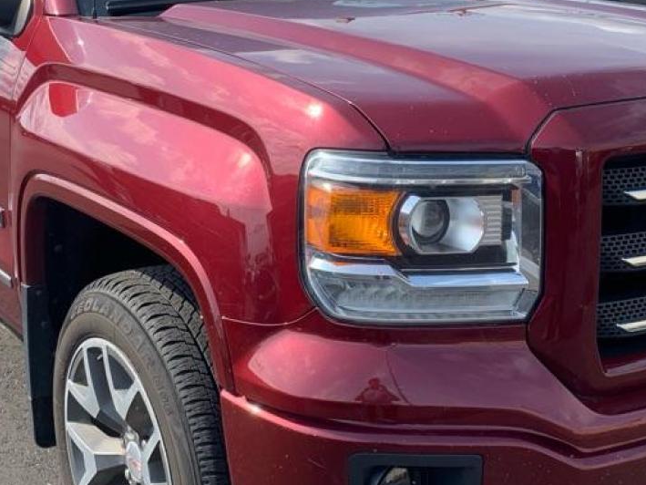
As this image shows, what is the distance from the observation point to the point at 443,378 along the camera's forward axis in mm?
1806

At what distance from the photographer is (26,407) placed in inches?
149

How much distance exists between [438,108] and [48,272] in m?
1.34

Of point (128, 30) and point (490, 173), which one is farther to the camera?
point (128, 30)

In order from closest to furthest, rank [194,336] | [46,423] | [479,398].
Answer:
[479,398], [194,336], [46,423]

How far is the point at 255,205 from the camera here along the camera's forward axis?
1.91m

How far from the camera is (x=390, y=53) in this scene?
7.20ft

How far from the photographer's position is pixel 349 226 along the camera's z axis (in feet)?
6.02

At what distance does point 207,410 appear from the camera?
2.10 m

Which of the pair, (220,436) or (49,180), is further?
(49,180)

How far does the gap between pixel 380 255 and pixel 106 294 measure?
0.82 m

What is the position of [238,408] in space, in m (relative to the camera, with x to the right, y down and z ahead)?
(-0.15, 0.30, 1.95)

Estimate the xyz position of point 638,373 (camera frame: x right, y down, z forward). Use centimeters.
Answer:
(59, 25, 197)

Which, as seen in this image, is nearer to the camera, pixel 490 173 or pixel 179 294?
pixel 490 173

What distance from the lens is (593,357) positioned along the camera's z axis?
1.92 meters

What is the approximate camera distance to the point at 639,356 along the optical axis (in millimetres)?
2012

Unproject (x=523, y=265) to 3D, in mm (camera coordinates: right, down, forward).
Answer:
(358, 41, 1863)

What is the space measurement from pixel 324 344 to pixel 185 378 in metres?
0.42

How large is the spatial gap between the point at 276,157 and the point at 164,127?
0.39 m

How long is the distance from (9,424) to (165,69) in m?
1.88

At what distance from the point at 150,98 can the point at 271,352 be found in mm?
685

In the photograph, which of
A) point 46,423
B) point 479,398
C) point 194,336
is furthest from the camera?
point 46,423

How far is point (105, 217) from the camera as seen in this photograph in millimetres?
2342
